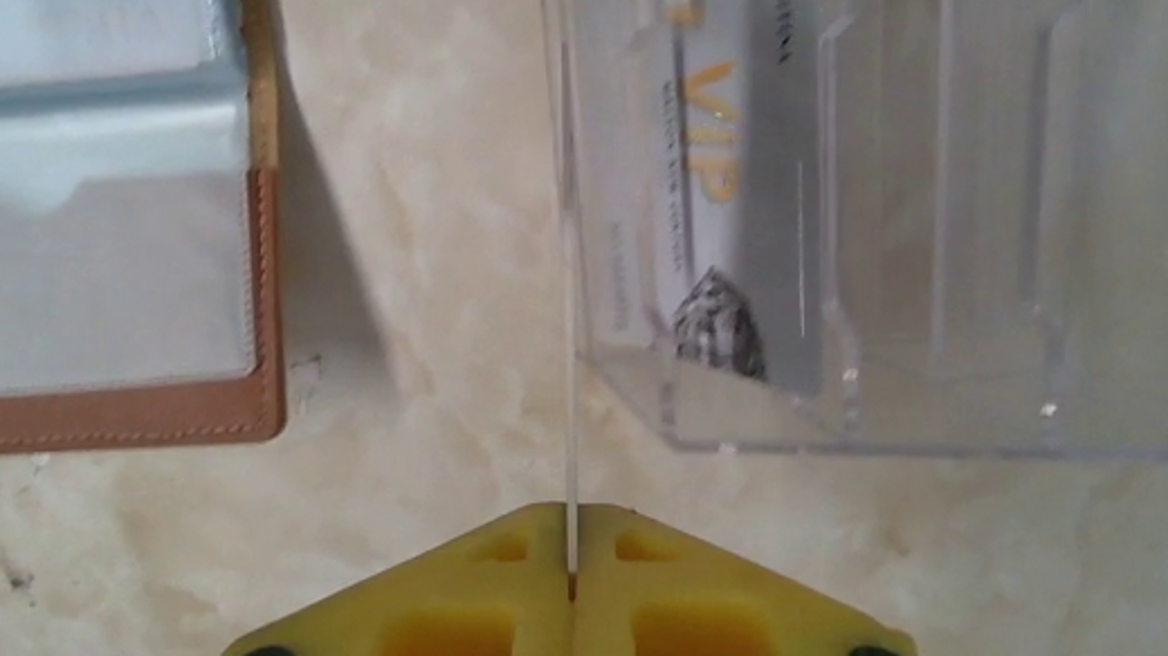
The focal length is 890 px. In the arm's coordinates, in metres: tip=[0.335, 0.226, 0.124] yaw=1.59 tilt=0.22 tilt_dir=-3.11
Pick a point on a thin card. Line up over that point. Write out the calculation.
Thin card: at (571, 412)
Spot straight below the gripper: (574, 256)
Gap right in the image ≈ -0.001 m
Gap up in the image ≈ -0.040 m
Image right, in the arm's axes = (cos(yaw), sin(yaw)) = (cos(1.59), sin(1.59)) = (-0.019, 1.000)
Image up, in the arm's axes = (-sin(yaw), cos(yaw)) = (-1.000, -0.019)
Move = gap right × image right + gap up × image up = -0.001 × (-0.019, 1.000) + (-0.040) × (-1.000, -0.019) = (0.040, 0.000) m
New position = tip + move = (0.335, 0.226) + (0.040, 0.000) = (0.375, 0.226) m
Distance to move = √(0.040² + 0.000²) = 0.040 m
Lined up before the move (within 0.02 m)? 0.040 ≥ 0.02, so no
